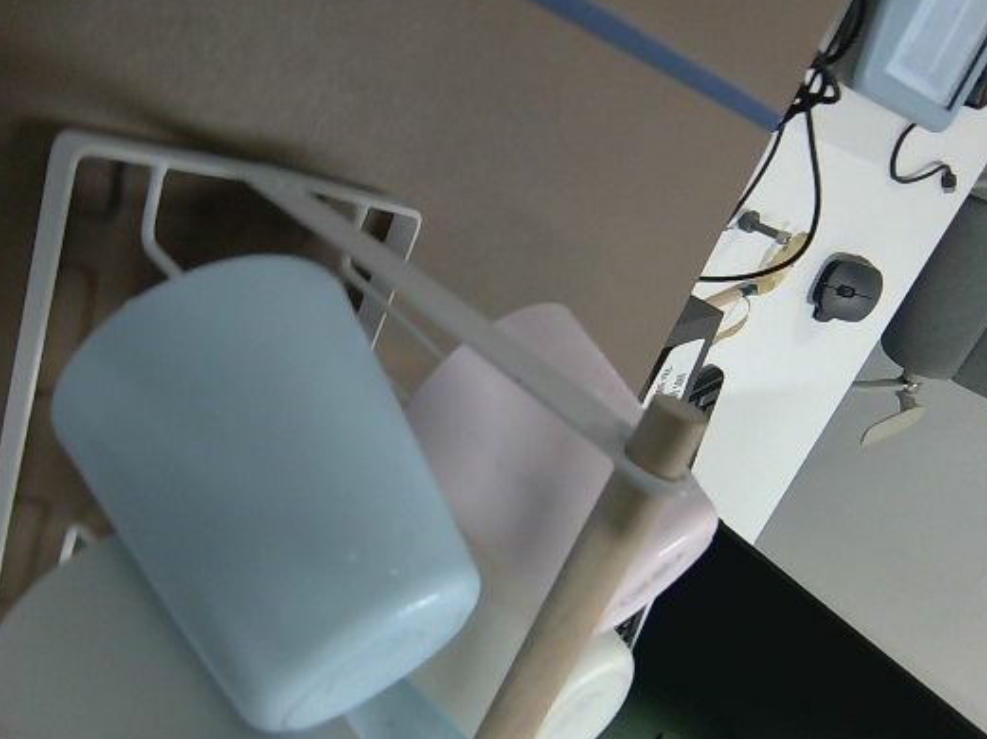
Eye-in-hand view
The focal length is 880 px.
### Estimate the light blue cup seen at (232, 425)'s real width, not how big it looks in the image. [cm] Round it. Tell me briefly.
Best guess: 6 cm.

### What is the true 3D distance from the white cup seen at (101, 696) to the light blue cup seen at (232, 425) (cm)? Round it. Tell me briefly.
They're about 7 cm apart.

### What would the light blue cup seen at (232, 425) measure tip to tip (cm)? Round it. Tell me briefly.
Somewhere around 10 cm.

